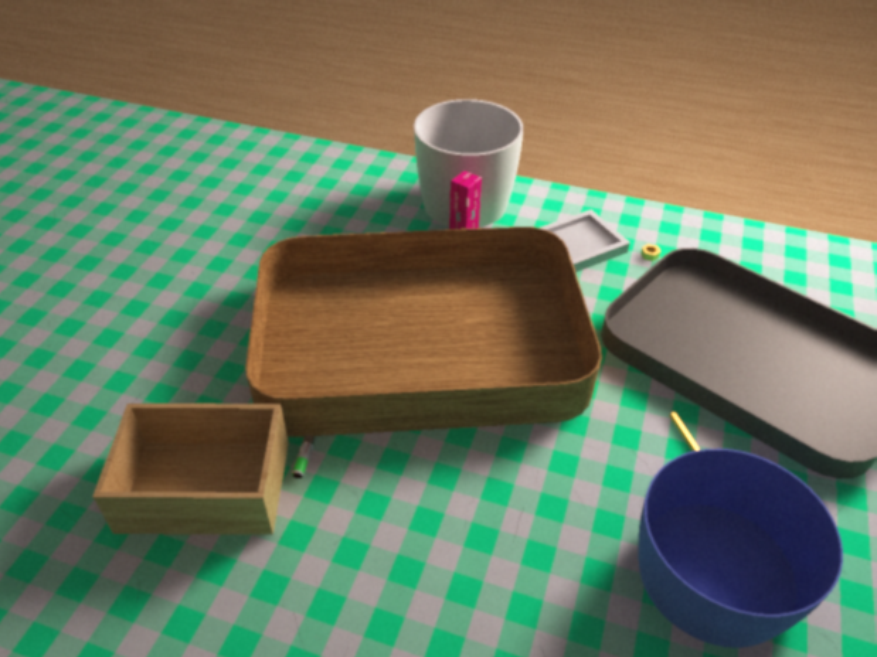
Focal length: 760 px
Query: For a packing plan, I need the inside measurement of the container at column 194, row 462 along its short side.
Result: Roughly 8.9 cm
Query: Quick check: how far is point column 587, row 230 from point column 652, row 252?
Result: Roughly 8.6 cm
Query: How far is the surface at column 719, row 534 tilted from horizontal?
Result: Roughly 0°
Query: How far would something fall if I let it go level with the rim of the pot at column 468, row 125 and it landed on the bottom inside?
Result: Roughly 11.0 cm
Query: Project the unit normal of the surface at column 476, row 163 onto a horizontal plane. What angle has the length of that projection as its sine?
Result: Roughly 89°
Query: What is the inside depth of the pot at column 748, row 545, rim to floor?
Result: Roughly 6.9 cm
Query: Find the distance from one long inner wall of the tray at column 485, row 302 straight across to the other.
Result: Roughly 23.8 cm
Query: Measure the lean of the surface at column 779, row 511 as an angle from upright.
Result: Roughly 9°
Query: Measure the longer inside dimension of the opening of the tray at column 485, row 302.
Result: Roughly 33.6 cm
